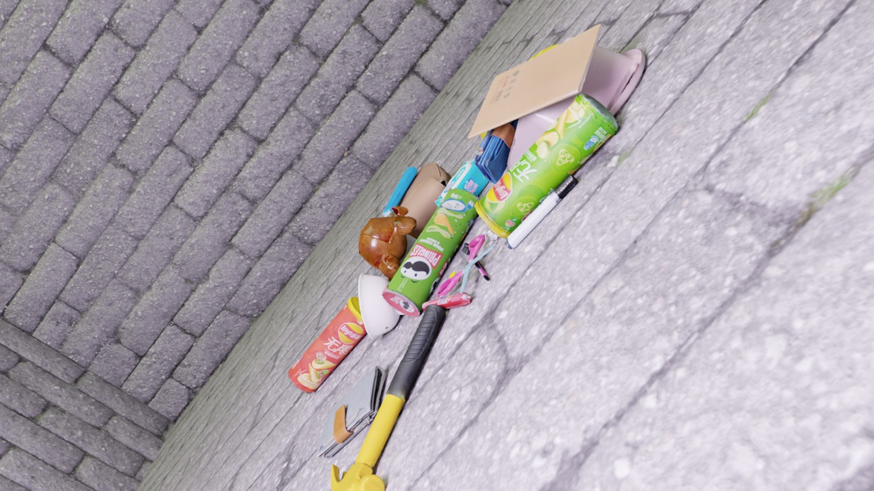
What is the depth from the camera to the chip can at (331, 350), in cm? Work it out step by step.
Edges: (360, 311), (296, 387)
Actual span parallel to the image plane: about 19.8 cm
Span in the image = sqrt((360 - 296)^2 + (387 - 311)^2) = 99 px
Focal length: about 630 px
Depth = focal length * actual span / span in the image = 630 * 19.8 / 99 = 126.0 cm
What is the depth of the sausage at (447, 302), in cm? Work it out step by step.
Edges: (422, 307), (472, 297)
Actual span parallel to the image plane: about 7.7 cm
Span in the image = sqrt((472 - 422)^2 + (307 - 297)^2) = 51 px
Depth = focal length * actual span / span in the image = 630 * 7.7 / 51 = 95.1 cm
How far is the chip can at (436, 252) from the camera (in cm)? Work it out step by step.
Edges: (467, 191), (397, 310)
Actual span parallel to the image plane: about 23.8 cm
Span in the image = sqrt((467 - 397)^2 + (310 - 191)^2) = 138 px
Depth = focal length * actual span / span in the image = 630 * 23.8 / 138 = 108.7 cm
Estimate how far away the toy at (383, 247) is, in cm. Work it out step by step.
Edges: (403, 206), (375, 268)
Actual span parallel to the image plane: about 12.7 cm
Span in the image = sqrt((403 - 375)^2 + (268 - 206)^2) = 68 px
Depth = focal length * actual span / span in the image = 630 * 12.7 / 68 = 117.7 cm
